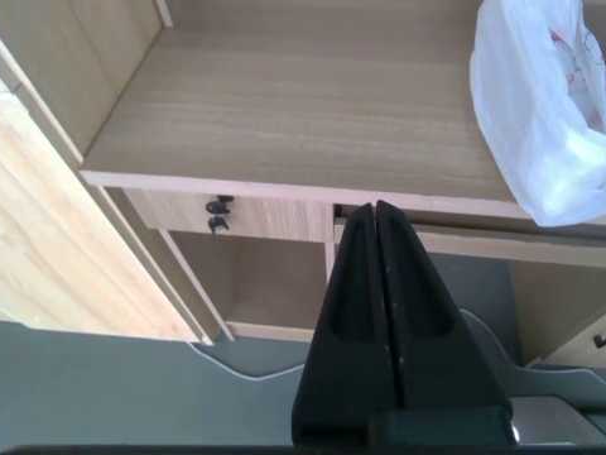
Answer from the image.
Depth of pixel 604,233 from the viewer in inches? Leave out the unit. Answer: 22.9
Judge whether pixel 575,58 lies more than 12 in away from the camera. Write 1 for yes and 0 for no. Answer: 1
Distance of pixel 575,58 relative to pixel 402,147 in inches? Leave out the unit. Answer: 12.3
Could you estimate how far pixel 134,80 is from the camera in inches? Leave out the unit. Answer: 25.6
